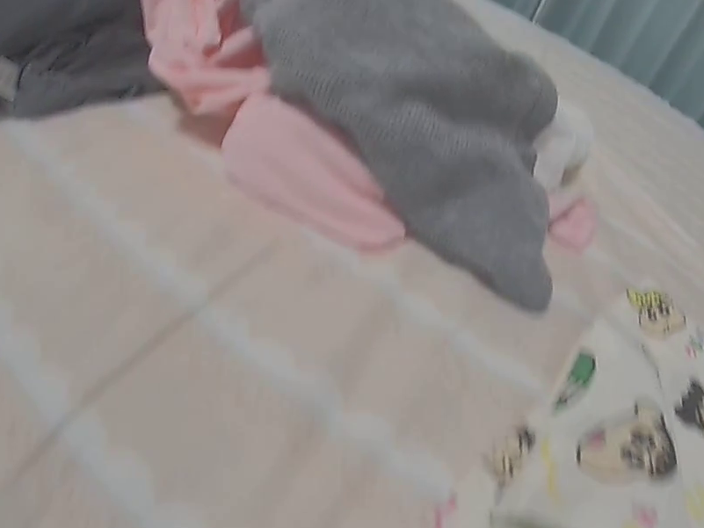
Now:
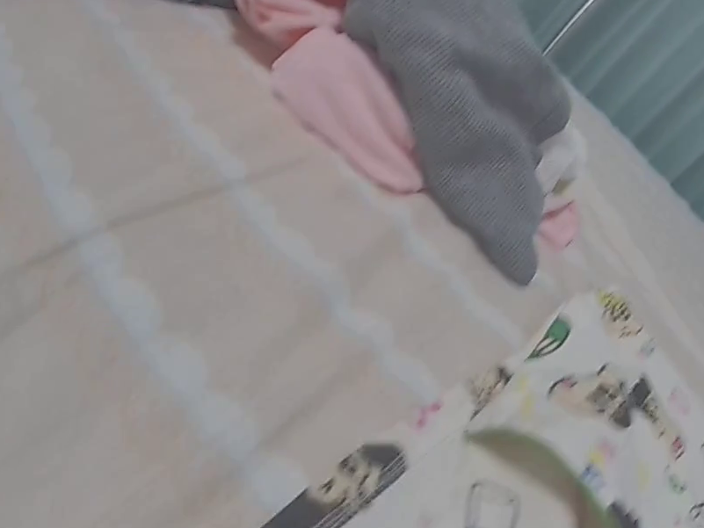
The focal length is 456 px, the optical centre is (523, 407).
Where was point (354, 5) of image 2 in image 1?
[275, 65]
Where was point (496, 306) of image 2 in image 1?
[510, 351]
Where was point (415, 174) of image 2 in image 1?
[394, 223]
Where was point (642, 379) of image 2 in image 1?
[693, 386]
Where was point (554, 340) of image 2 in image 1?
[577, 381]
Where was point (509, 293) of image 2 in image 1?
[525, 328]
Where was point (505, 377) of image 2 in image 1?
[528, 440]
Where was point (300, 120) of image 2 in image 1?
[263, 200]
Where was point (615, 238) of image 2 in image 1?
[642, 213]
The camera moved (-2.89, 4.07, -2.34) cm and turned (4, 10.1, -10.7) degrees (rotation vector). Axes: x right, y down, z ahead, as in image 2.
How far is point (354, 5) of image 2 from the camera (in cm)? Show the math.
In image 1: (275, 65)
Lens distortion: too large to triangulate
Estimated depth ≈ 19.9 cm
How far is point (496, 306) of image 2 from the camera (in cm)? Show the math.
In image 1: (510, 351)
Lens distortion: small
Without the rotation = (510, 351) rotated by (-4, -10.1, 10.7) degrees = (437, 373)
Shift in y = 373 − 306 = 67 px
Pixels from centre = 373 − 407 = -34 px
Depth = (focal length × move down − pixels from centre × move ahead) ÷ shift = (456 × 4.07 − (-34) × (-2.34)) ÷ 67 = (1855.92 − 79.56) ÷ 67 = 1776.36 ÷ 67 = 26.5 cm
